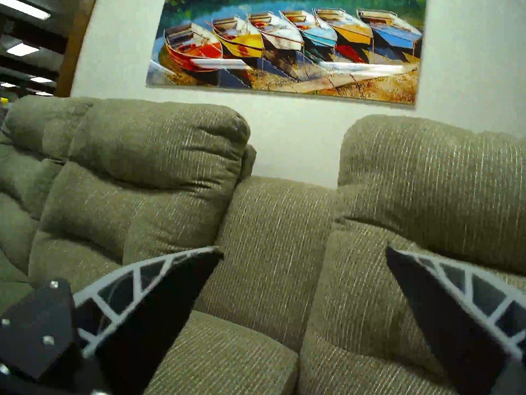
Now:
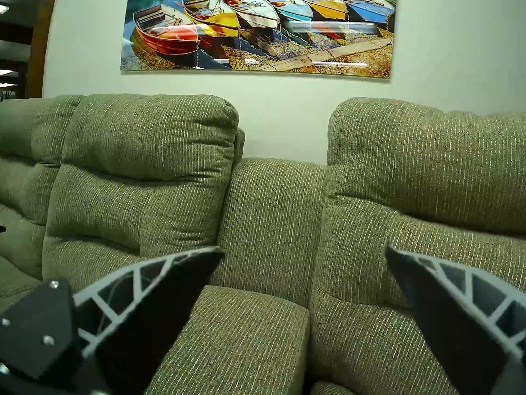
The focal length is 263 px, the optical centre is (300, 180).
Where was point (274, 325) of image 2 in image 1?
[252, 366]
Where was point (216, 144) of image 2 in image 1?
[220, 155]
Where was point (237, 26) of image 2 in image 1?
[261, 47]
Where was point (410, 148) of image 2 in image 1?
[433, 166]
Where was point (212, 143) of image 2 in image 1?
[216, 153]
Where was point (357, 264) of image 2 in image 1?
[361, 304]
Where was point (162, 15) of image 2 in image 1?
[191, 33]
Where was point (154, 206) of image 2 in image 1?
[145, 212]
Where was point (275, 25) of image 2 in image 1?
[298, 47]
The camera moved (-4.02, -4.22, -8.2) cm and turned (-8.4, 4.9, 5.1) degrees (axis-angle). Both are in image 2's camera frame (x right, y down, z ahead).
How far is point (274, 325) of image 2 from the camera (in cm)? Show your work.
In image 1: (252, 366)
Lens distortion: too large to triangulate
Estimated depth ≈ 50.8 cm
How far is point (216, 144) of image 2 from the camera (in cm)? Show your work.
In image 1: (220, 155)
Lens distortion: small
Without the rotation = (220, 155) rotated by (8.4, -4.9, -5.1) degrees = (189, 123)
Disparity in x = 189 - 216 = -27 px
Pixels from centre = 189 - 300 = -111 px
Depth = (focal length · move right - pixels from centre · move ahead) / disparity = (263 · (-4.02) - (-111) · (-8.2)) / (-27) = (-1057.26 - 910.2) / (-27) = -1967.46 / (-27) = 72.9 cm
